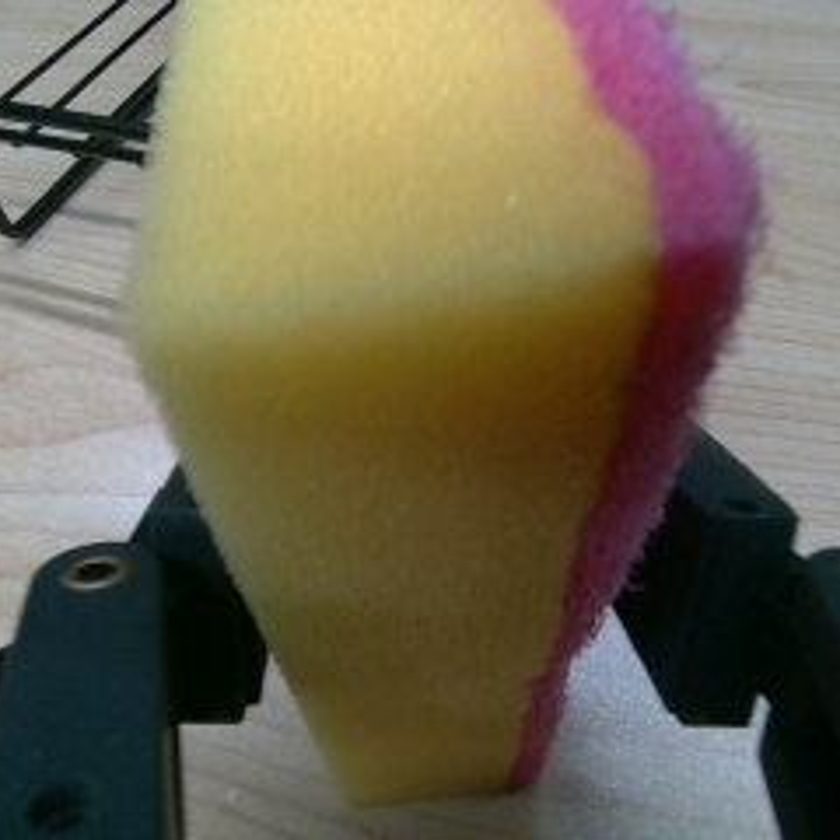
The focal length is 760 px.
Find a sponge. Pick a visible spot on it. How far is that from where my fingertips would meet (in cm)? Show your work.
Where the fingertips would meet: pixel (436, 464), depth ~ 11.2 cm
Sponge: pixel (435, 288), depth ~ 3.5 cm
Forward = object depth - fingertip depth = 3.5 - 11.2 = -7.7 cm
Right of the fingertips ~ -0.6 cm
Down from the fingertips ~ -1.2 cm
Total distance = sqrt(forward**2 + right**2 + down**2) = sqrt((-7.7)**2 + (-0.6)**2 + (-1.2)**2) = 7.8 cm
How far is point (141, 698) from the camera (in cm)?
5.4
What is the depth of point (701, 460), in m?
0.082
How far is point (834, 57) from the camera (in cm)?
23.6
